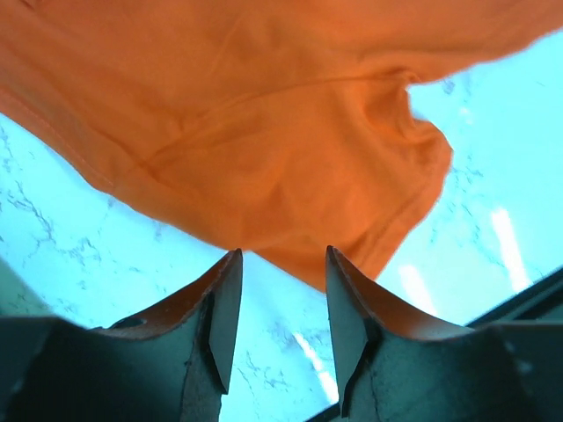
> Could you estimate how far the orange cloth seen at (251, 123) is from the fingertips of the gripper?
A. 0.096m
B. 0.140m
A. 0.096m
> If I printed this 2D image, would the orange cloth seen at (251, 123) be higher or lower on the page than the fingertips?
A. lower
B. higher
B. higher
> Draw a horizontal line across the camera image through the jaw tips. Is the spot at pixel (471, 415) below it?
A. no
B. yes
B. yes
